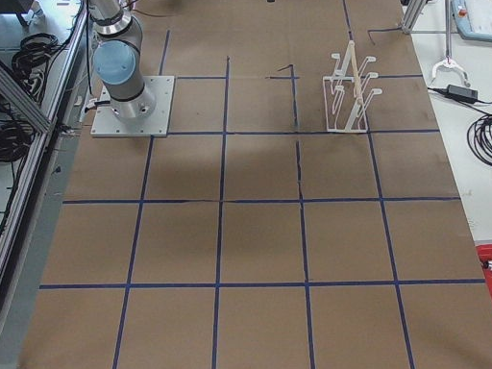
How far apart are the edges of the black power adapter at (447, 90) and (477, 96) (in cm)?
11.1
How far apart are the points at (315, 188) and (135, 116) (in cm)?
63.8
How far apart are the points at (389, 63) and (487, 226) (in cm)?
64.6
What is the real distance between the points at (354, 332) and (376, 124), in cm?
64.4
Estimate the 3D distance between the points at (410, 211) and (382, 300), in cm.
27.0
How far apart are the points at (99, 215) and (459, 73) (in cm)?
140.5
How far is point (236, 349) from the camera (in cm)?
87.2
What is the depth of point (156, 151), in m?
1.148
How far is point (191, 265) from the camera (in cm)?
97.3
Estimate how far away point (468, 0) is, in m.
1.573
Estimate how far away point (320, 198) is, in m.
1.064
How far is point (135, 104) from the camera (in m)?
1.150
